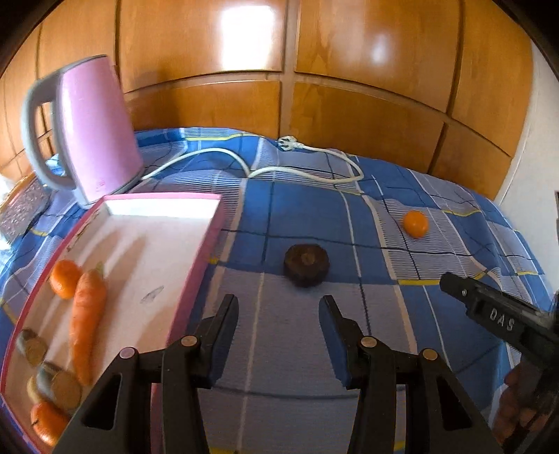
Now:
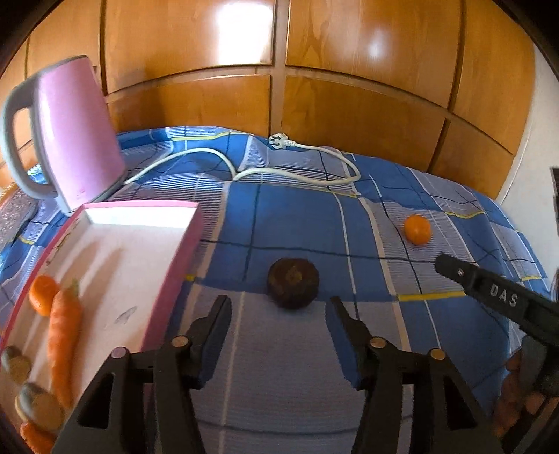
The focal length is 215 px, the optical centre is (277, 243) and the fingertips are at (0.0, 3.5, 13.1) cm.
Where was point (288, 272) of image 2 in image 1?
[302, 256]
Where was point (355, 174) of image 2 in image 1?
[358, 174]
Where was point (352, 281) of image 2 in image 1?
[357, 266]
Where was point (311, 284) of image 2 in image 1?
[322, 267]
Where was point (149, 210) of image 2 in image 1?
[171, 201]
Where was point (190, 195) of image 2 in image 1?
[210, 189]
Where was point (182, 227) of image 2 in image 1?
[206, 217]
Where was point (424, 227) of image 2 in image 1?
[422, 222]
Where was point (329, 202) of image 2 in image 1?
[336, 199]
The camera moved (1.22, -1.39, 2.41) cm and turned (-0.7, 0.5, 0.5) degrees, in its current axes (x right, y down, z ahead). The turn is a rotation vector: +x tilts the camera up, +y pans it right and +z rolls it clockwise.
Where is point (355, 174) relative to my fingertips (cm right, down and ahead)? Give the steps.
Match in image 1: (358, 174)
Lens distortion: small
Corrected for the turn = (358, 174) rotated by (0.7, -0.5, -0.5) degrees = (356, 171)
Parallax in y = 171 − 174 = -3 px, too small to triangulate
Depth by eye ≈ 31.1 cm
Right of the camera ≈ 12.2 cm
Down from the camera ≈ -10.9 cm
From the fingertips = (right, down, depth) − fingertips = (12.2, -10.9, 31.1) − (0.0, 3.5, 13.1) = (12.2, -14.4, 18.0) cm
Between the fingers? no
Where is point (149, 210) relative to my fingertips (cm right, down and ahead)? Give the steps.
Match in image 1: (171, 201)
Lens distortion: too large to triangulate
Depth by eye ≈ 18.8 cm
Right of the camera ≈ -13.0 cm
Down from the camera ≈ -3.3 cm
From the fingertips = (right, down, depth) − fingertips = (-13.0, -3.3, 18.8) − (0.0, 3.5, 13.1) = (-13.0, -6.8, 5.7) cm
Between the fingers? no
